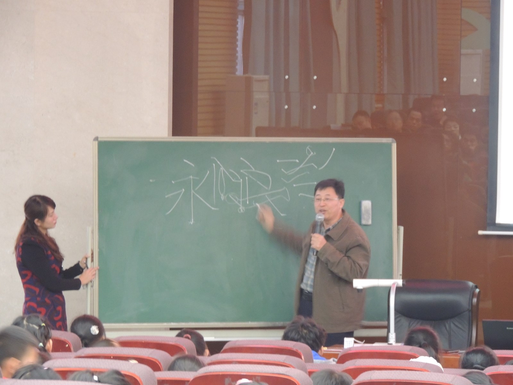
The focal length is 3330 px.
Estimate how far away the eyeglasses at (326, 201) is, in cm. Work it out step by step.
Opposite edges: (314, 199), (339, 199)
Physical size: about 15.7 cm
Size in the image = 339 - 314 = 25 px
Distance = focal length * physical size / size in the image = 3330 * 15.7 / 25 = 2091.2 cm
